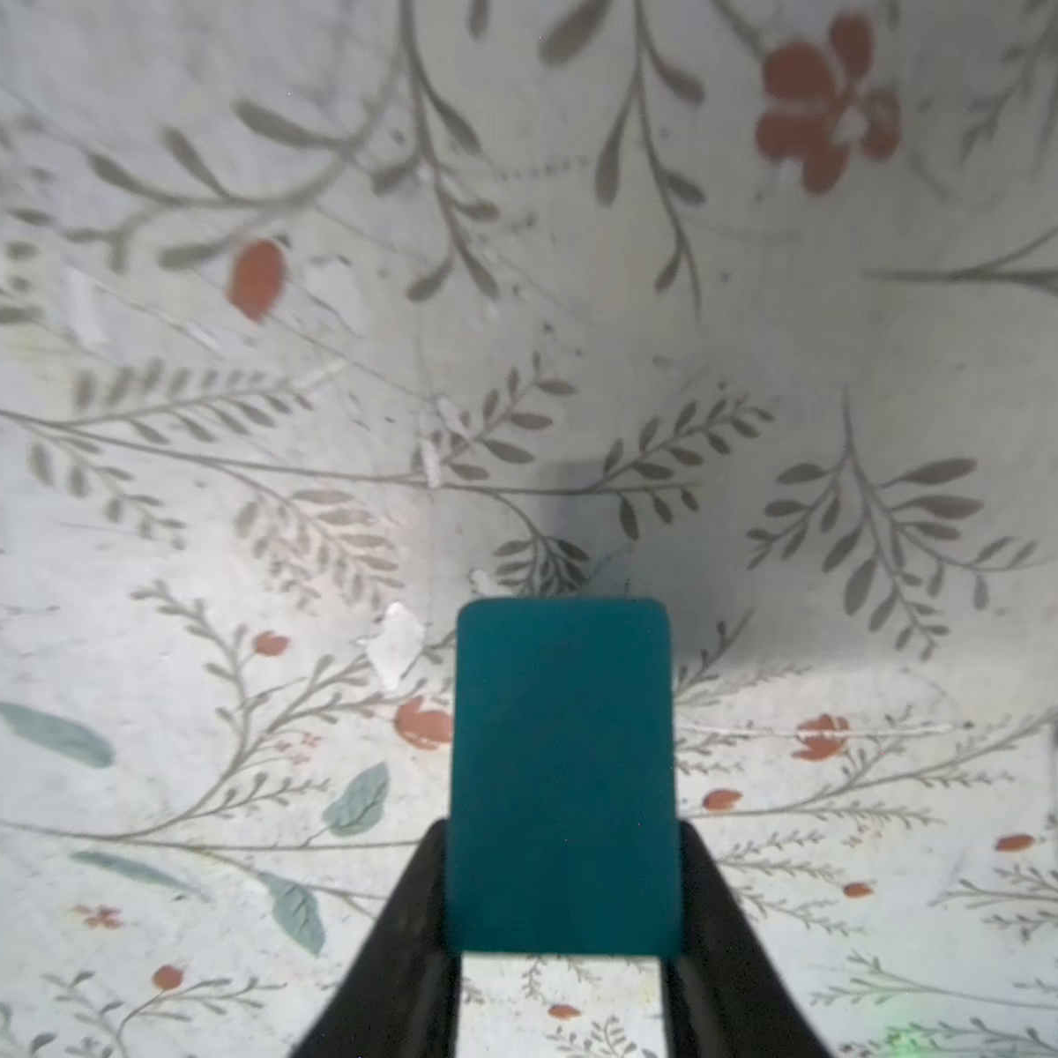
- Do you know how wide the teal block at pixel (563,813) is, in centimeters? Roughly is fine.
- roughly 3 centimeters
